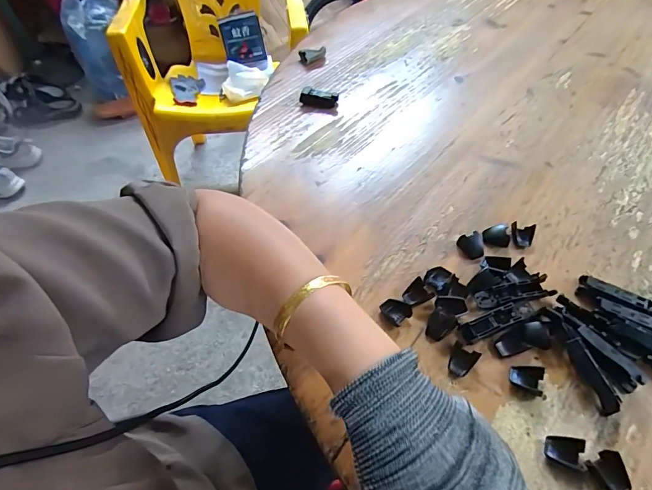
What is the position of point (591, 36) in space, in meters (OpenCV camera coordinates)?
(0.419, -0.328, 0.601)

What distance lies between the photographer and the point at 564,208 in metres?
0.369

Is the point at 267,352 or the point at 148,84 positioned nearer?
the point at 267,352

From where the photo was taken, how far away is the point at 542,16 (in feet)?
2.141

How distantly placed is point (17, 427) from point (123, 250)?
3.87 inches

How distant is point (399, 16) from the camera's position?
656 millimetres

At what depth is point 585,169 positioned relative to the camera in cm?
40.7

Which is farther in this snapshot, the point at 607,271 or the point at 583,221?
the point at 583,221

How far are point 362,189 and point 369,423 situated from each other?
0.257 metres

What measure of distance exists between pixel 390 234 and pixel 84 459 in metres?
0.274

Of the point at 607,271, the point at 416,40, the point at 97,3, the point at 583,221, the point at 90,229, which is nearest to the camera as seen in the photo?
the point at 90,229

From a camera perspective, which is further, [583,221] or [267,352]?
[267,352]

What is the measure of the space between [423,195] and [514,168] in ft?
0.377

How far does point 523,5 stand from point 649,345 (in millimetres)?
662

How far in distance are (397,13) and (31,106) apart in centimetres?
216.2

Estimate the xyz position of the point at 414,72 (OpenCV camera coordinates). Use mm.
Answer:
(124, -238, 535)

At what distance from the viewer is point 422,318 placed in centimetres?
30.0

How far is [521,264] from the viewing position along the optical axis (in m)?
0.321

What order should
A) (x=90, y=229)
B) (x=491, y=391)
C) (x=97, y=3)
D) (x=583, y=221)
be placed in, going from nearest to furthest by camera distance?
(x=90, y=229)
(x=491, y=391)
(x=583, y=221)
(x=97, y=3)

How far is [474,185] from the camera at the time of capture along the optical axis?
0.394 m

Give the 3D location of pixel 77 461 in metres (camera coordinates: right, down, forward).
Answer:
(-0.139, 0.122, 0.219)

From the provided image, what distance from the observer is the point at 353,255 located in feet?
1.123

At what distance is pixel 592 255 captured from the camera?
335 mm
